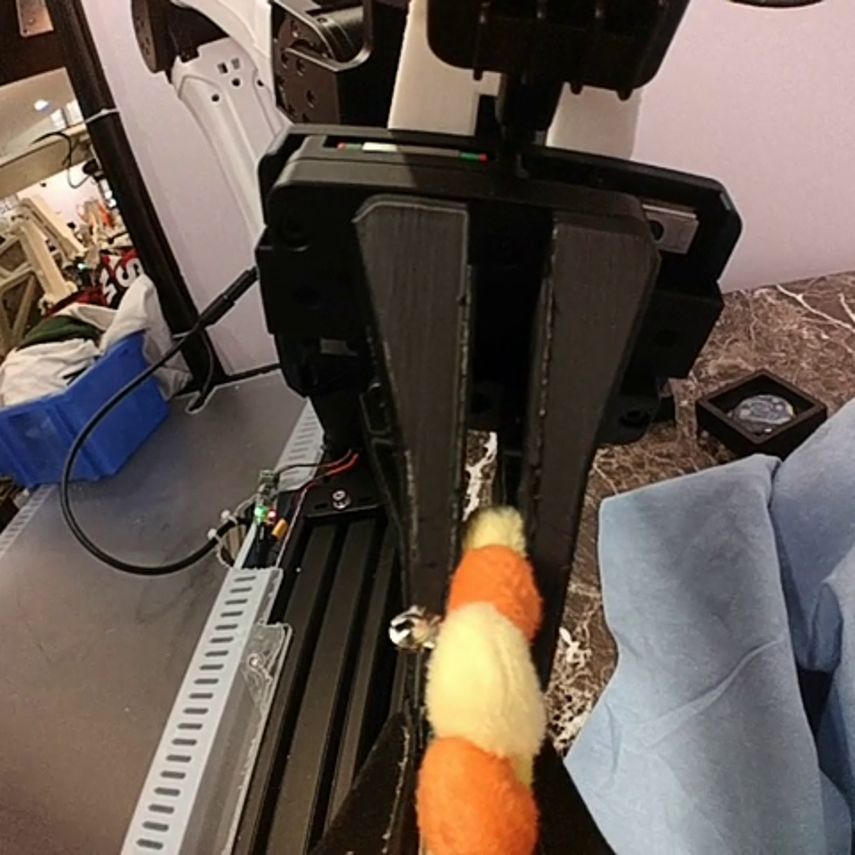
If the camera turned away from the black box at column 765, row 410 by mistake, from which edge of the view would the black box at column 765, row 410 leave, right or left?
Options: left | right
right
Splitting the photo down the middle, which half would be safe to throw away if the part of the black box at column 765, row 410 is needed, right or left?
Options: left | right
left
